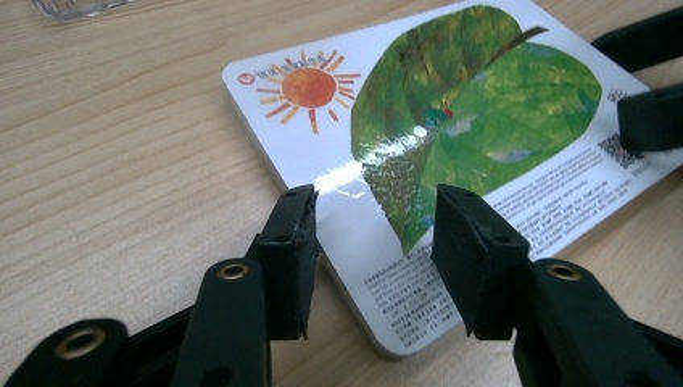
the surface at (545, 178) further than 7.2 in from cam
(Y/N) N
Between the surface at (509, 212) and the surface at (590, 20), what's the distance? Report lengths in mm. 200 mm or so.
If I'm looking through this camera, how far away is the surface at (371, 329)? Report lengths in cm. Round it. Close to 10 cm.
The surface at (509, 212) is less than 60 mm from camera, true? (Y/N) N
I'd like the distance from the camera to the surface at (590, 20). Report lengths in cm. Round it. Depth: 23 cm.
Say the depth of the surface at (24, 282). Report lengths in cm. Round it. Its depth is about 10 cm.
